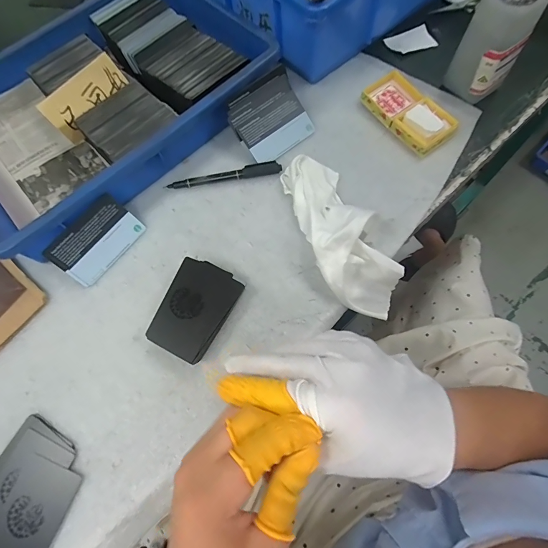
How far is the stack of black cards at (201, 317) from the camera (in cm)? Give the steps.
Edges: (217, 266), (170, 353)
Real size ~ 9.7 cm
Size in the image = sqrt((217 - 170)**2 + (353 - 266)**2) = 99 px
Focal length ~ 340 px
Distance from the camera = focal length * real size / size in the image = 340 * 9.7 / 99 = 33.3 cm
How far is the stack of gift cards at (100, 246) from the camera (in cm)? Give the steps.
Edges: (125, 209), (65, 272)
Real size ~ 9.3 cm
Size in the image = sqrt((125 - 65)**2 + (272 - 209)**2) = 87 px
Distance from the camera = focal length * real size / size in the image = 340 * 9.3 / 87 = 36.3 cm
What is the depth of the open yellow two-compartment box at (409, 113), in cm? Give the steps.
Edges: (372, 83), (443, 143)
Real size ~ 11.0 cm
Size in the image = sqrt((443 - 372)**2 + (143 - 83)**2) = 93 px
Distance from the camera = focal length * real size / size in the image = 340 * 11.0 / 93 = 40.2 cm
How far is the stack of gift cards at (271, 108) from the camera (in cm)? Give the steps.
Edges: (239, 139), (298, 98)
Real size ~ 8.2 cm
Size in the image = sqrt((298 - 239)**2 + (139 - 98)**2) = 72 px
Distance from the camera = focal length * real size / size in the image = 340 * 8.2 / 72 = 38.7 cm
